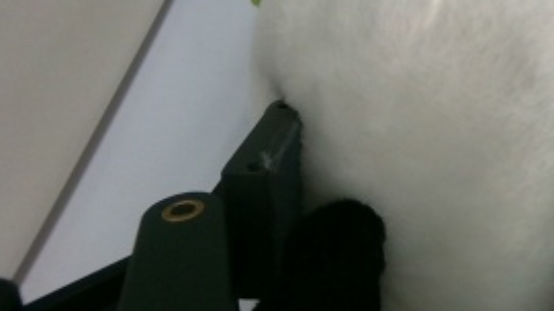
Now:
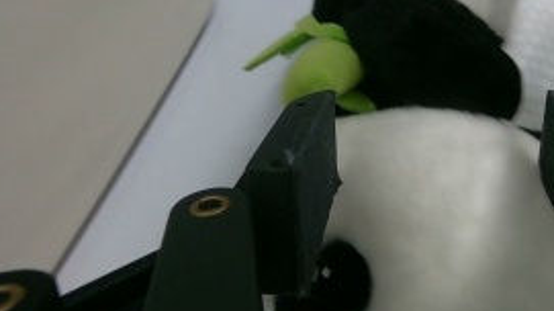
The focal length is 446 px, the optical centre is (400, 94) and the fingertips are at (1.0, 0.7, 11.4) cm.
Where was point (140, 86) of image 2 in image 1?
[100, 53]
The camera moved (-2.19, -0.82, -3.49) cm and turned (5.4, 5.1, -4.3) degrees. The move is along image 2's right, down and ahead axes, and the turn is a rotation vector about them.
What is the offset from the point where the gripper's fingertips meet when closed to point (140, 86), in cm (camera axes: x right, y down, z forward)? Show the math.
In image 1: (100, 53)
Lens distortion: small
With the camera's turn undone = (100, 53) rotated by (-5.4, -5.1, 4.3) degrees = (44, 69)
Parallax in x = 44 - 140 = -96 px
Pixels from centre = 44 - 400 = -356 px
Depth = (focal length * move right - pixels from centre * move ahead) / parallax = (446 * (-2.19) - (-356) * (-3.49)) / (-96) = (-976.74 - 1242.44) / (-96) = -2219.18 / (-96) = 23.1 cm
Right of the camera: about -13.7 cm
Down from the camera: about -0.4 cm
From the fingertips = (right, down, depth) - fingertips = (-13.7, -0.4, 23.1) - (1.0, 0.7, 11.4) = (-14.7, -1.1, 11.7) cm
Between the fingers? no
